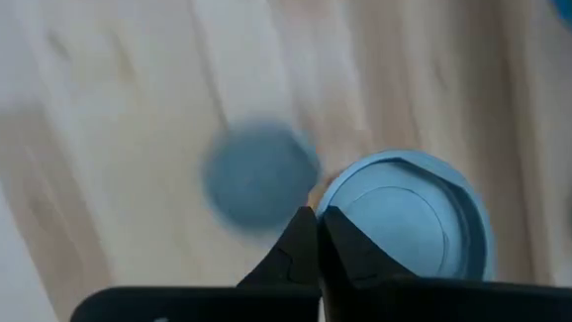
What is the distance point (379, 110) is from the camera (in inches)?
8.30

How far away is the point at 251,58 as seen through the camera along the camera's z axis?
0.19 metres

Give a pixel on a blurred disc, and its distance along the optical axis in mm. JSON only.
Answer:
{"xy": [260, 175], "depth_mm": 176}

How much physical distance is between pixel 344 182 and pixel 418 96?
0.13 metres

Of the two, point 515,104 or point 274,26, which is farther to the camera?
point 515,104

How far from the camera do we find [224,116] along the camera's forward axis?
195 mm

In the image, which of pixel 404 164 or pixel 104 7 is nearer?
pixel 404 164

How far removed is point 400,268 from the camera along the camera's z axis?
67 millimetres

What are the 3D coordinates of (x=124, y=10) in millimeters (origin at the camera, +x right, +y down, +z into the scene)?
(-92, -85, 180)

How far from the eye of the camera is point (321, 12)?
0.20m

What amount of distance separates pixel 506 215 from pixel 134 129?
260 millimetres

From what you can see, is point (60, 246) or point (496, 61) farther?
point (496, 61)

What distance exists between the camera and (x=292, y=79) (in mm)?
200

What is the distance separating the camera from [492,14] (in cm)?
21.6

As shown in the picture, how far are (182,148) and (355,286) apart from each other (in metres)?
0.16

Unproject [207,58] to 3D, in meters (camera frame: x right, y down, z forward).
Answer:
(-0.047, -0.060, 0.190)

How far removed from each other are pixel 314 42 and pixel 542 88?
0.13 meters

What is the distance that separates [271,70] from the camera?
0.20 metres
